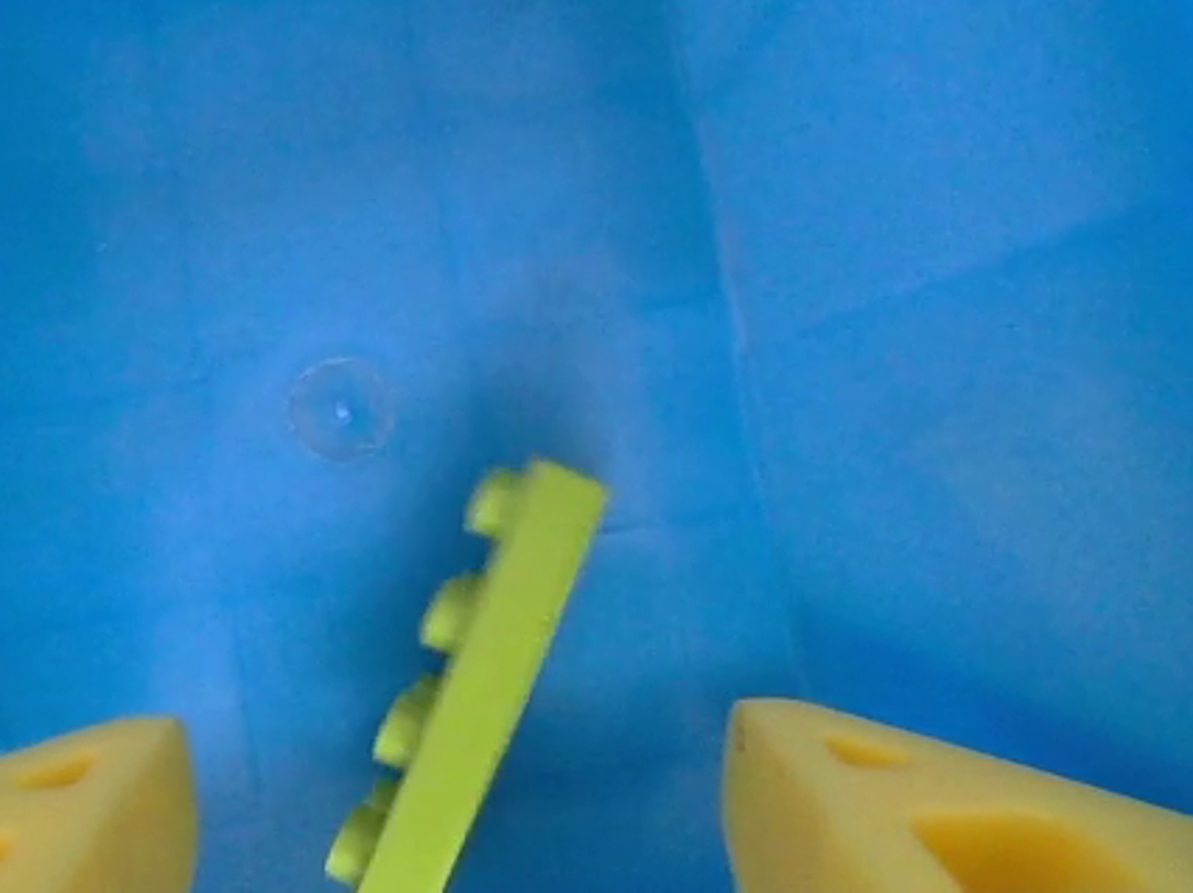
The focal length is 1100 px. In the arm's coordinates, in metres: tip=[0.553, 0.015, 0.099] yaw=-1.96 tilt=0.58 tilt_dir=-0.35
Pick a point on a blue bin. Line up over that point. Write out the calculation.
Blue bin: pixel (147, 127)
Where the gripper would land: (467, 676)
Gap right in the picture ~ -0.049 m
Gap up in the picture ~ 0.080 m
Picture right, in the arm's axes = (cos(yaw), sin(yaw)) = (cos(-1.96), sin(-1.96)) = (-0.379, -0.925)
Picture up, in the arm's axes = (-sin(yaw), cos(yaw)) = (0.925, -0.379)
Move = gap right * picture right + gap up * picture up = -0.049 * (-0.379, -0.925) + 0.080 * (0.925, -0.379) = (0.093, 0.015) m
New position = tip + move = (0.553, 0.015) + (0.093, 0.015) = (0.646, 0.030) m
Length of the move = sqrt(0.093**2 + 0.015**2) = 0.094 m
Already lined up (within 0.02 m)? 0.094 >= 0.02, so no
